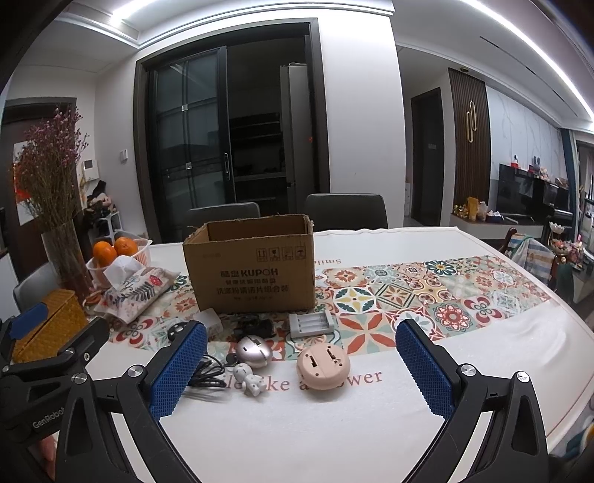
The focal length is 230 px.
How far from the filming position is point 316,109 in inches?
53.75

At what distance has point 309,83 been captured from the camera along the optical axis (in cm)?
141.3

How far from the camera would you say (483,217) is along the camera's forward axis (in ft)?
6.823

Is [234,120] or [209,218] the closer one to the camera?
[209,218]

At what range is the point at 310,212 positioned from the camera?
1.015 meters

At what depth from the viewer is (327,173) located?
154.6 cm

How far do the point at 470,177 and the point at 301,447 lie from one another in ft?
10.444

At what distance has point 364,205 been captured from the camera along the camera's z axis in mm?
987

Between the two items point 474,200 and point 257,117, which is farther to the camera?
point 257,117

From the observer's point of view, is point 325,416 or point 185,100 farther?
point 185,100

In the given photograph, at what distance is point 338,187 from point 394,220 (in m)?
0.527

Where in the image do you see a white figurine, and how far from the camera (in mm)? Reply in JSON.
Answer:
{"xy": [251, 383], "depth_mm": 261}

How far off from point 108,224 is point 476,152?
4055 mm

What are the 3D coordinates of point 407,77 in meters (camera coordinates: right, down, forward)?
(1.715, -2.864, 2.535)

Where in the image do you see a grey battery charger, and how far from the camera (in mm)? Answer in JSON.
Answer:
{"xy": [311, 323], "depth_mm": 387}

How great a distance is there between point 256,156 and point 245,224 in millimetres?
3237

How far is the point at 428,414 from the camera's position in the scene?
8.04 inches

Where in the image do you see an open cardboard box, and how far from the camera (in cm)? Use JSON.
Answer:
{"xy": [253, 271], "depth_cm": 39.2}

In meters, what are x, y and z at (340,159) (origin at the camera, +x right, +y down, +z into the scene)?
(0.285, -0.677, 1.500)

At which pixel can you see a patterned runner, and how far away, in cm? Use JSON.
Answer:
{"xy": [427, 294], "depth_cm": 44.1}

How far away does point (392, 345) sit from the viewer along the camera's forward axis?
1.070 ft
